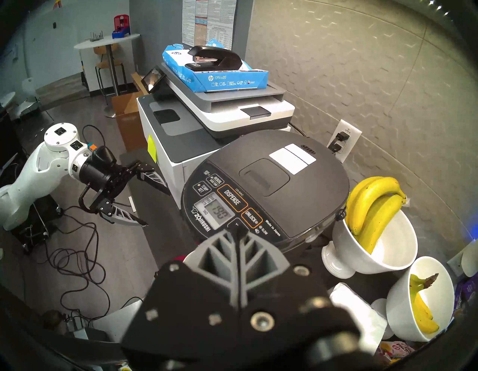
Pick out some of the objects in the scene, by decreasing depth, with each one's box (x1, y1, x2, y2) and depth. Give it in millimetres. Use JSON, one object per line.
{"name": "cardboard box", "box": [111, 92, 147, 152], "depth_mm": 2045}
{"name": "round white table", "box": [74, 34, 140, 118], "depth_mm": 1783}
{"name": "white wall outlet", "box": [327, 120, 362, 163], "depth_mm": 532}
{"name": "cardboard box", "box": [162, 39, 268, 92], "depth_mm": 515}
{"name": "white printer", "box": [138, 63, 294, 209], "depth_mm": 515}
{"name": "black stapler", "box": [185, 45, 242, 72], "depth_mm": 488}
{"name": "yellow banana", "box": [345, 177, 382, 225], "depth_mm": 420}
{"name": "yellow banana", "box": [349, 177, 406, 236], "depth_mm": 387}
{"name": "yellow banana", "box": [356, 194, 402, 254], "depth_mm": 363}

